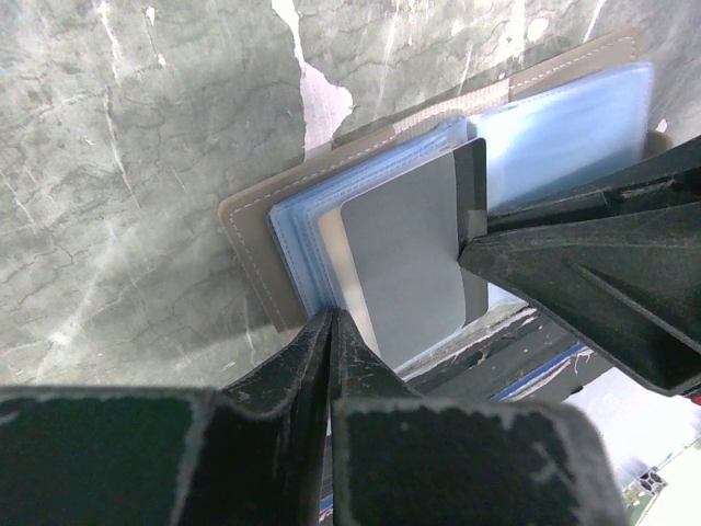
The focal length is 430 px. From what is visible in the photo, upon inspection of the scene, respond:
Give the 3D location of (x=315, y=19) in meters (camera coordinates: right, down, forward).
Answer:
(-0.009, -0.063, 0.108)

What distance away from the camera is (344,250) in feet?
0.45

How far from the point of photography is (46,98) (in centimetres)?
9.1

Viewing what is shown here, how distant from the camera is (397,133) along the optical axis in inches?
5.32

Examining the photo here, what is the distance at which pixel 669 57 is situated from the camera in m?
0.18

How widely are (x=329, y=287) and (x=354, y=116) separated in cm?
5.4

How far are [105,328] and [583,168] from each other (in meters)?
0.18

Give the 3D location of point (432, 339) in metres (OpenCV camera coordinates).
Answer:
(0.035, 0.031, 0.180)

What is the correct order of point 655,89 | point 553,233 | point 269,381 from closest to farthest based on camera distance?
point 269,381 < point 553,233 < point 655,89

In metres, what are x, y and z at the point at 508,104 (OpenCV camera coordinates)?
(0.054, -0.055, 0.145)

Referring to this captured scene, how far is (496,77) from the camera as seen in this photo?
143 millimetres

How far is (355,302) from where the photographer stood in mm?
151

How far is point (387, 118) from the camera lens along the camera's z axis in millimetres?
132

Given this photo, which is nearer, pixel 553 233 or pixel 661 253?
pixel 661 253

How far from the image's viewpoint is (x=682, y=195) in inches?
5.04

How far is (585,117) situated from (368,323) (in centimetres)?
11.0

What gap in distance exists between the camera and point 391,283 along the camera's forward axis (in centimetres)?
15.4

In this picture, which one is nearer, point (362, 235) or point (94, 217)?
point (94, 217)

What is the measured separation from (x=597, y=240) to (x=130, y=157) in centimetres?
12.9

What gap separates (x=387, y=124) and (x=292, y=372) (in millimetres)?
82

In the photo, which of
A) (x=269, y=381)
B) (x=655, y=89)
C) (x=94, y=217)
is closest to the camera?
(x=269, y=381)

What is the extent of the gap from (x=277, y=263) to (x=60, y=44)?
76 millimetres
